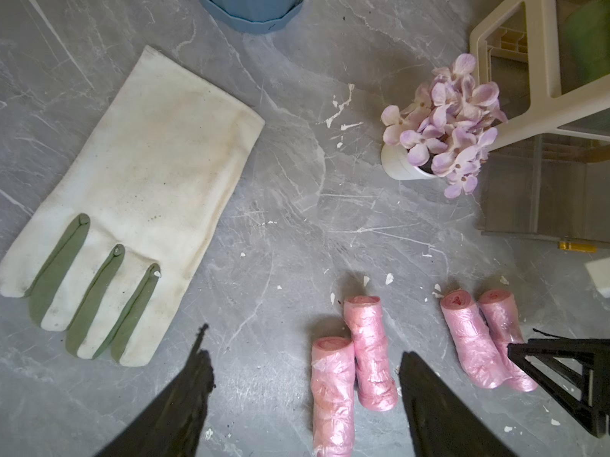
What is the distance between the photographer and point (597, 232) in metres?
0.377

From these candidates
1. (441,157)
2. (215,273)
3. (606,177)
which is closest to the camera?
(441,157)

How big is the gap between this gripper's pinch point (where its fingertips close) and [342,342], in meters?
0.180

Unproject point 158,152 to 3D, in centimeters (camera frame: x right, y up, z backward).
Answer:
(-14.0, 6.7, -24.0)

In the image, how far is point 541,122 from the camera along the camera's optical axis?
0.828 feet

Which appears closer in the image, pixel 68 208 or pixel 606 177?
pixel 68 208

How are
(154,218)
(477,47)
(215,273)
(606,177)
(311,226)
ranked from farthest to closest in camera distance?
(606,177) > (477,47) > (311,226) > (215,273) > (154,218)

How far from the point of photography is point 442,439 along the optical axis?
71 mm

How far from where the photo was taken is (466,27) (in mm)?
343

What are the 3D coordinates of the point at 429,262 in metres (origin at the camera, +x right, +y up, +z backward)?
(0.150, -0.039, -0.313)

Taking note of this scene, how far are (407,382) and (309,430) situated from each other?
0.235m

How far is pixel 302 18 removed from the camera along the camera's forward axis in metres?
0.289

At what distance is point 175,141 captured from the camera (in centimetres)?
24.4

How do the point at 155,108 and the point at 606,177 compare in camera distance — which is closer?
the point at 155,108

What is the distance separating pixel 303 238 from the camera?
0.278 m

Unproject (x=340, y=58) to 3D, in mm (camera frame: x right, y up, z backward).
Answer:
(41, 188, -297)

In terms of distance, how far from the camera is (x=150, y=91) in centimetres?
24.3

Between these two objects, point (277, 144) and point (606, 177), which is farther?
point (606, 177)

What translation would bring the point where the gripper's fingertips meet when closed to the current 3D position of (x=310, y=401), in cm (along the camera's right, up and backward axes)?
(0.6, -12.2, -17.7)

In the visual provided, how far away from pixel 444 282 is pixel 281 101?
0.277 m

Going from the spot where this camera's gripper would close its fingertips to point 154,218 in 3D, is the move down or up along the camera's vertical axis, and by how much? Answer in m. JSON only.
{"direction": "up", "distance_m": 0.057}

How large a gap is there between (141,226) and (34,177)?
0.099 metres

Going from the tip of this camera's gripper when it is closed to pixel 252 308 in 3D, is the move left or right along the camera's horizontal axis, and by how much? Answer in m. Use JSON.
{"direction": "left", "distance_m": 0.053}

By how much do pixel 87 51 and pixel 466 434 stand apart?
362mm

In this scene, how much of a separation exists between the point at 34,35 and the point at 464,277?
19.94 inches

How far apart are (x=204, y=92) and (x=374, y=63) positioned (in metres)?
0.203

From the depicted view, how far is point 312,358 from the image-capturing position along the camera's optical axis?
0.838 ft
